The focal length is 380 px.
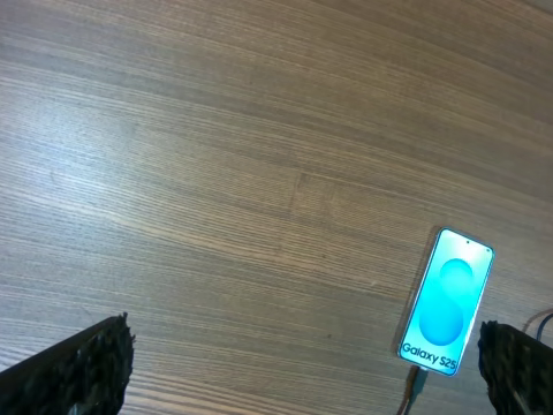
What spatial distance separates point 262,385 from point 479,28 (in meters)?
0.469

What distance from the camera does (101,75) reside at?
0.377 m

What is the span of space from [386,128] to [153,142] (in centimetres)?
24.1

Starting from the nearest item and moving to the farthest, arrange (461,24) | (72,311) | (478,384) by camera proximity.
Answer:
(72,311) → (478,384) → (461,24)

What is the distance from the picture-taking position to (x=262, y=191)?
0.382 m

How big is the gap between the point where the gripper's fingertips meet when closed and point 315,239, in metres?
0.289

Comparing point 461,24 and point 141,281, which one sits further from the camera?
point 461,24

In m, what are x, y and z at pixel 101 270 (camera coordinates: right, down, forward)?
(-0.160, 0.058, 0.361)

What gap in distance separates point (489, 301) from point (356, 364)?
6.55 inches

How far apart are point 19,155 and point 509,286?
1.702 ft

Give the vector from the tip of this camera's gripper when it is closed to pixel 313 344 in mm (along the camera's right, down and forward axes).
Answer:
(29, 103, 278)

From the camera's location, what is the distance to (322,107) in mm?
395

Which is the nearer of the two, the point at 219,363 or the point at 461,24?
the point at 219,363

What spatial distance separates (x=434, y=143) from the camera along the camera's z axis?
0.404 m

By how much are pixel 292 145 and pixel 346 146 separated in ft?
0.191

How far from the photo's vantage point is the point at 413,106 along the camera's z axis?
40.5 cm

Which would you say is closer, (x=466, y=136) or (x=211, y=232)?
(x=211, y=232)

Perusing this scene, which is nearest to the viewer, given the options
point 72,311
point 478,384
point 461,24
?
point 72,311

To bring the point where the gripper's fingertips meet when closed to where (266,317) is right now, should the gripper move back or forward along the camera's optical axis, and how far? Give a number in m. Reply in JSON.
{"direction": "forward", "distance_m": 0.276}

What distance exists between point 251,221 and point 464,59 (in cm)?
31.1

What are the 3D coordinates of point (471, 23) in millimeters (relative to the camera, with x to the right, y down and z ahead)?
(233, -220, 422)

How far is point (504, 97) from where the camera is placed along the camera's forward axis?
0.418 meters

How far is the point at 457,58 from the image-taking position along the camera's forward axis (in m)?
0.416

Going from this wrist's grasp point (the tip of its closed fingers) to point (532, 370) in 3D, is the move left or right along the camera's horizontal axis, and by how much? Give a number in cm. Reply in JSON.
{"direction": "right", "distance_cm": 4.5}

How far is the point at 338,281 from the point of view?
1.248 ft

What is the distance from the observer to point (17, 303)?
1.156ft

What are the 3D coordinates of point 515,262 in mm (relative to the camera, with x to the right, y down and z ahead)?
(274, 63, 401)
